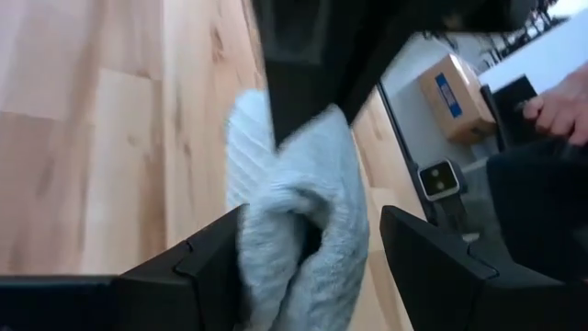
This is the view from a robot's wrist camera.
Does the towel near (299, 187) lie closer than 7 cm to the tips of the claw?
yes
